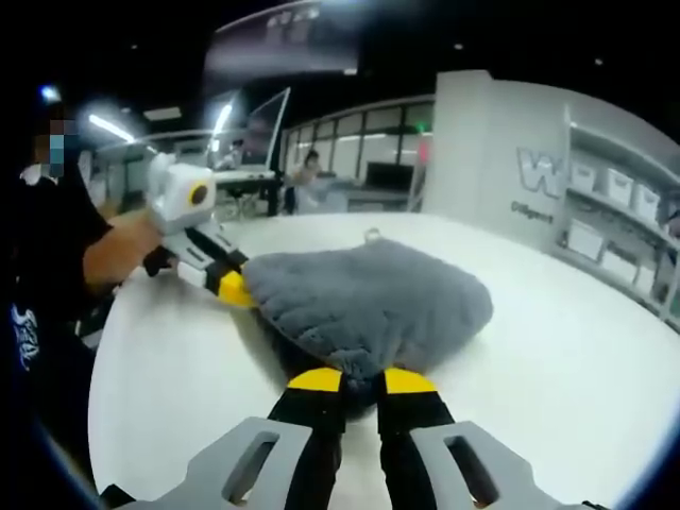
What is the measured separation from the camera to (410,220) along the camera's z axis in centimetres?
83.4

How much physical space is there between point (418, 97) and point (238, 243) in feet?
13.085

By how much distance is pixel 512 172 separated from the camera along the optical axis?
6.338 feet

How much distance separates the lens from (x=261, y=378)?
0.144 m

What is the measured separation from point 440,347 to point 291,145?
6.847 metres

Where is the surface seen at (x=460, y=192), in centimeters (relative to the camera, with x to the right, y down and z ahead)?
(130.1, -88.8, 243.5)

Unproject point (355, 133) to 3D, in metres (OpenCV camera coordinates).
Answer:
(0.029, -2.827, 4.229)

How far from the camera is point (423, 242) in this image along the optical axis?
1.799 ft

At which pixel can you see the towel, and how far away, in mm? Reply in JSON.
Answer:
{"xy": [372, 303], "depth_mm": 154}

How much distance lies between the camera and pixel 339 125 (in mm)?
4483

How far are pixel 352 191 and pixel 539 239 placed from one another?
85.15 inches

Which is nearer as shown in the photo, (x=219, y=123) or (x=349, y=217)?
(x=349, y=217)

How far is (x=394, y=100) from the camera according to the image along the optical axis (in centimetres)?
324.9

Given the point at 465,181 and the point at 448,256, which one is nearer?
the point at 448,256

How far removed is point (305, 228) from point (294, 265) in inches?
14.79

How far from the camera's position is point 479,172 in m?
2.196

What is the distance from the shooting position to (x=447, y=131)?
2.279 meters

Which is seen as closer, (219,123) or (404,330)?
(404,330)
